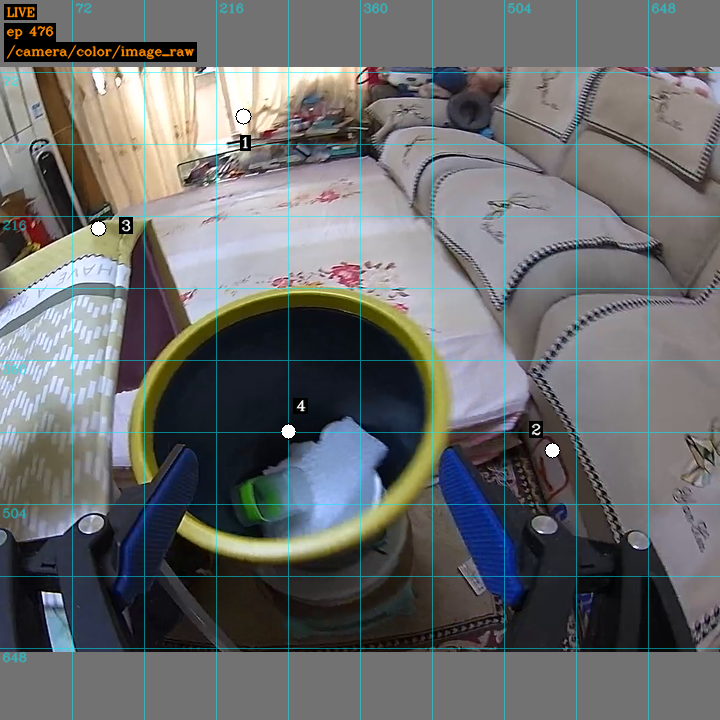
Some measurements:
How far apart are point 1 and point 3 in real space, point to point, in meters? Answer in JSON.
{"value_m": 2.49}
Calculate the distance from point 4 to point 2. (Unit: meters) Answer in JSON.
{"value_m": 0.63}
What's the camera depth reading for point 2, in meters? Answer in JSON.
{"value_m": 0.73}
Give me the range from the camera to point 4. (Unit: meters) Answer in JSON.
{"value_m": 0.42}
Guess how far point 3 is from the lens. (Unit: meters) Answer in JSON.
{"value_m": 0.35}
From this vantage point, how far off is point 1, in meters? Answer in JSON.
{"value_m": 2.16}
